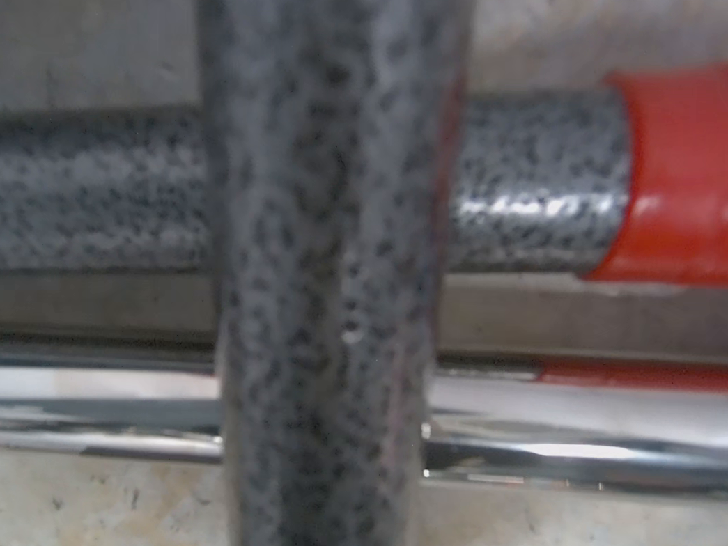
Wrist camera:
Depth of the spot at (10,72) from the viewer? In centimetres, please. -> 8.0 centimetres
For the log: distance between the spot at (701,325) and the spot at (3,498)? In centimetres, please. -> 15.0 centimetres
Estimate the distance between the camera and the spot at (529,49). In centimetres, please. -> 7.7 centimetres
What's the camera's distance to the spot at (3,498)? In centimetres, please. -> 10.0 centimetres
